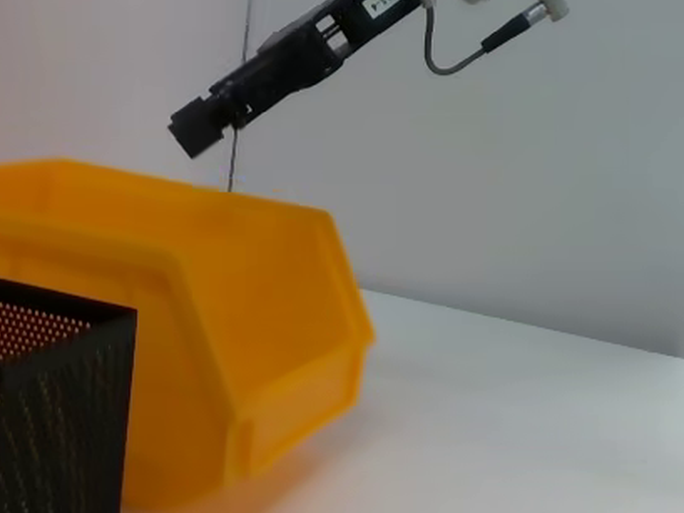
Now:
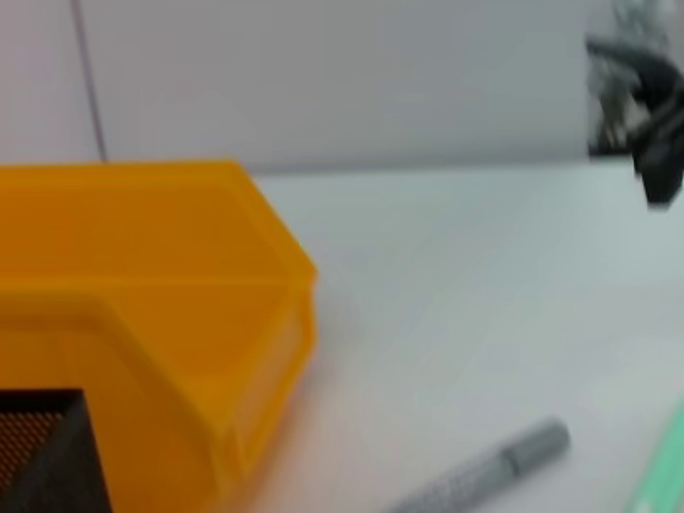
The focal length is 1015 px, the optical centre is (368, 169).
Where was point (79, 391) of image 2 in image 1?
[132, 312]
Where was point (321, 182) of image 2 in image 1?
[411, 303]
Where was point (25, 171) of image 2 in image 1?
[151, 181]
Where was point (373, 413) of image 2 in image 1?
[389, 482]
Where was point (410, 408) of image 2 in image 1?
[425, 488]
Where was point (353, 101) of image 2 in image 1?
[462, 237]
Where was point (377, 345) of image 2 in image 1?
[413, 433]
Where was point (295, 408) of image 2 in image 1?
[318, 458]
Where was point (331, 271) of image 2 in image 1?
[393, 369]
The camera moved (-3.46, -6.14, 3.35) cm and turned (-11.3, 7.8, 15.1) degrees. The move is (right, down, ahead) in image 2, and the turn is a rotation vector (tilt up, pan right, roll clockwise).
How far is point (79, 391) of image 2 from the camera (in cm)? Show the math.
In image 1: (132, 312)
Lens distortion: small
Without the rotation = (132, 312) rotated by (11.3, -7.8, -15.1) degrees = (7, 191)
Parallax in y = 191 - 391 = -200 px
Pixels from centre = 191 - 169 = 22 px
Depth = (focal length * move down - pixels from centre * move ahead) / parallax = (1015 * (-6.14) - 22 * 3.35) / (-200) = (-6232.1 - 73.7) / (-200) = -6305.8 / (-200) = 31.5 cm
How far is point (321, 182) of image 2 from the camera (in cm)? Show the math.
In image 1: (411, 303)
Lens distortion: small
Without the rotation = (411, 303) rotated by (11.3, -7.8, -15.1) degrees = (281, 106)
Parallax in y = 106 - 182 = -76 px
Pixels from centre = 106 - 169 = -63 px
Depth = (focal length * move down - pixels from centre * move ahead) / parallax = (1015 * (-6.14) - (-63) * 3.35) / (-76) = (-6232.1 - (-211.05)) / (-76) = -6021.05 / (-76) = 79.2 cm
